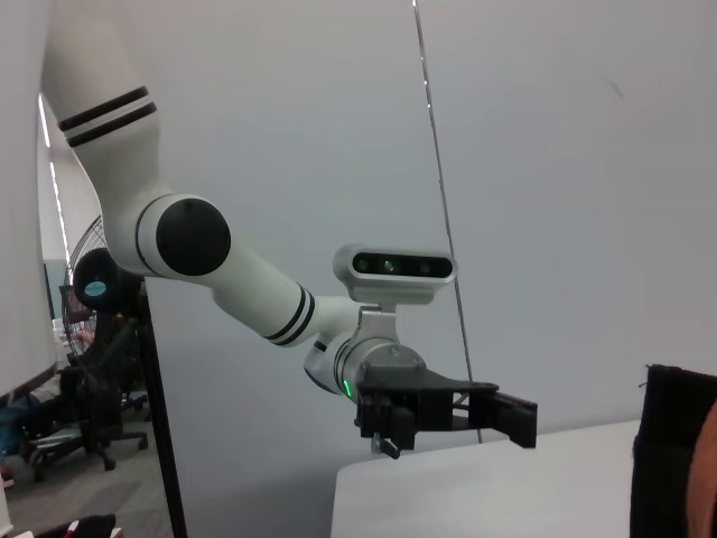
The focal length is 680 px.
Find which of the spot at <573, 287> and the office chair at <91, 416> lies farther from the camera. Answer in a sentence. Comparing how far the spot at <573, 287> and the office chair at <91, 416> are from the camera, the farther is the office chair at <91, 416>.
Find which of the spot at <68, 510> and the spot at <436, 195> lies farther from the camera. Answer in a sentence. Comparing how far the spot at <68, 510> and the spot at <436, 195> are from the camera, the farther is the spot at <68, 510>.
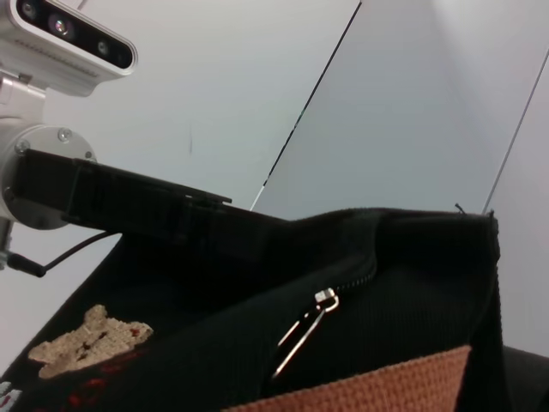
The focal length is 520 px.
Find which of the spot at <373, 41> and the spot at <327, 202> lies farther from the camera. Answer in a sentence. Comparing how far the spot at <373, 41> and the spot at <327, 202> are from the camera, the farther is the spot at <373, 41>.
